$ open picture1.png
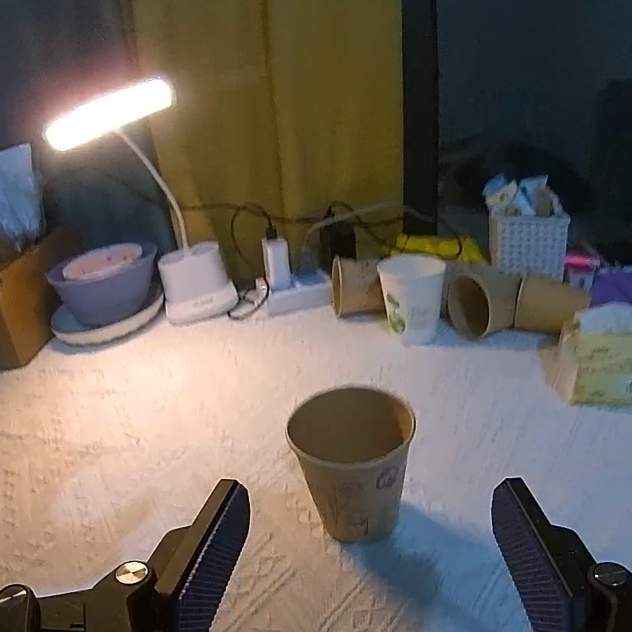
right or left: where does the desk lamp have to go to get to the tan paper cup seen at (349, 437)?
Right.

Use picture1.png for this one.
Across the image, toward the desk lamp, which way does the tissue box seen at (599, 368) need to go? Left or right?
Left.

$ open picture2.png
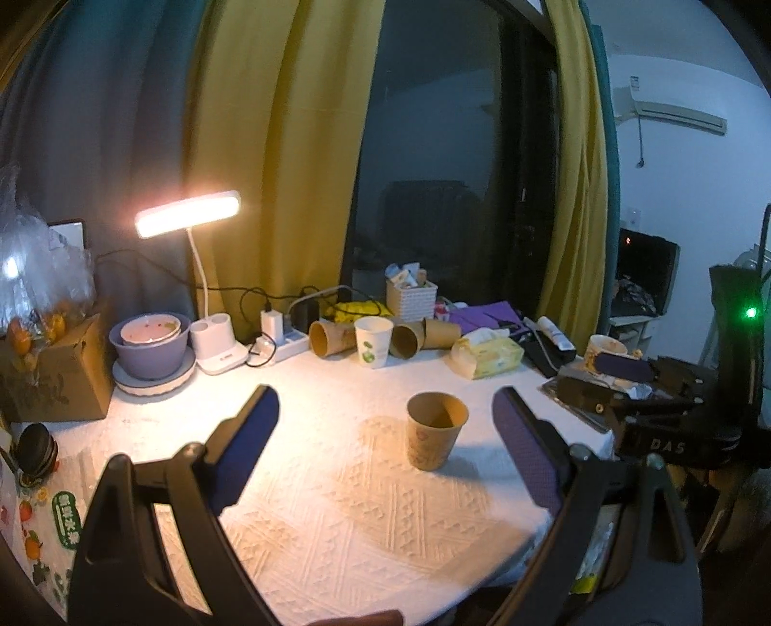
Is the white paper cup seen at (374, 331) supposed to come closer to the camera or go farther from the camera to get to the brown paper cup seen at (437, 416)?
Closer.

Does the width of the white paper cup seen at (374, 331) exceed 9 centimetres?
No.

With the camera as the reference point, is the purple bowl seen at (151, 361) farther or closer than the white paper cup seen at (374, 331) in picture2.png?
Closer.

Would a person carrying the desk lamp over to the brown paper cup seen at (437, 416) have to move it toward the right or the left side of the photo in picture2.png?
Right.

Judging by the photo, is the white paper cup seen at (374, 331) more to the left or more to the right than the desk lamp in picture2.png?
Right.

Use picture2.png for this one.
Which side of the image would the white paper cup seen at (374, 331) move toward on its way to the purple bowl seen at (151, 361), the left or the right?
Left.

